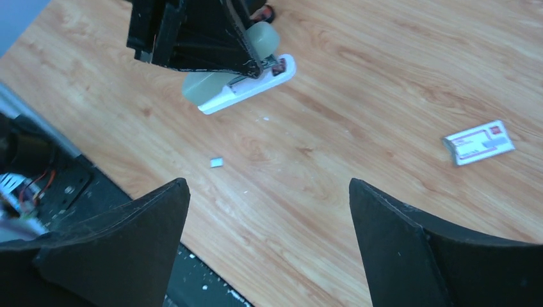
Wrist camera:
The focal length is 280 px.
less depth (the small white-and-red box vs the grey-beige oblong bar): The grey-beige oblong bar.
grip width for the small white-and-red box: 4 centimeters.
